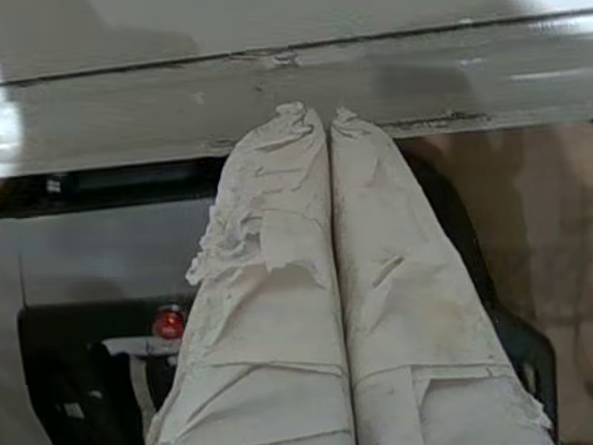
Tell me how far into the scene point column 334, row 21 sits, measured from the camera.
In this image, the depth of point column 334, row 21 is roughly 24.9 cm.

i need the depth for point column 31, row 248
Along the camera's viewing axis, point column 31, row 248 is 65.2 cm out.

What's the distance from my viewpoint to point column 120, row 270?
Point column 120, row 270 appears at a camera distance of 65.3 cm.

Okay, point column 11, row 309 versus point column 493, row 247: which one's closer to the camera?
Between point column 11, row 309 and point column 493, row 247, the one more in the foreground is point column 11, row 309.

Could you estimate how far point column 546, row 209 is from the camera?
The z-distance from the camera to point column 546, row 209 is 86.6 cm.

